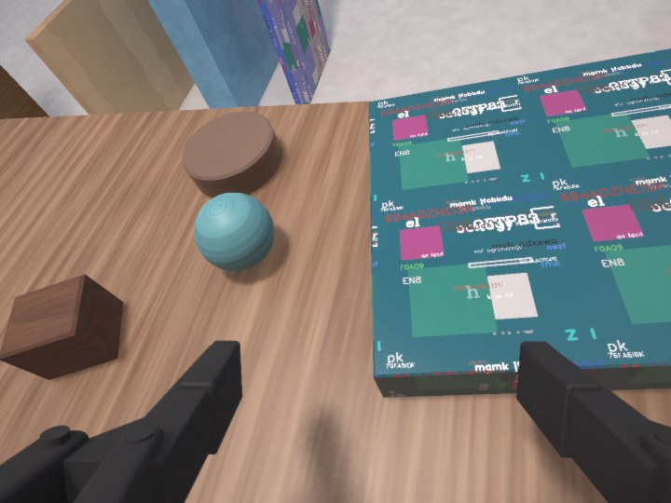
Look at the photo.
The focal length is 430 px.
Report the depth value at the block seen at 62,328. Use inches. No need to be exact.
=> 8in.
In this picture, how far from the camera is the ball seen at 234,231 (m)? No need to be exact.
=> 0.20m.
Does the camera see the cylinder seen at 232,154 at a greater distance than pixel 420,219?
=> Yes.
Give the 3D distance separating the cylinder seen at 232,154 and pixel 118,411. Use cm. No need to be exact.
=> 15cm.
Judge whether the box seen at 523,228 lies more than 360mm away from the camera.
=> No.
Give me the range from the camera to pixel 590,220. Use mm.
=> 168mm.
